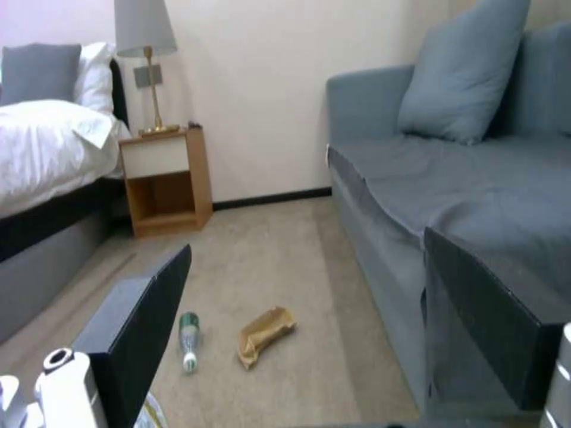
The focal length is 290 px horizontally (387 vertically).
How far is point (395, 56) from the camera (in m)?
1.825
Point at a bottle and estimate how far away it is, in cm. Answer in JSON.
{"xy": [189, 330], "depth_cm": 80.3}
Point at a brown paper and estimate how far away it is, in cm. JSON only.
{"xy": [274, 323], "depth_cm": 81.0}
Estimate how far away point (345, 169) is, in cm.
107.5
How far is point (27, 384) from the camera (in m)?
0.795
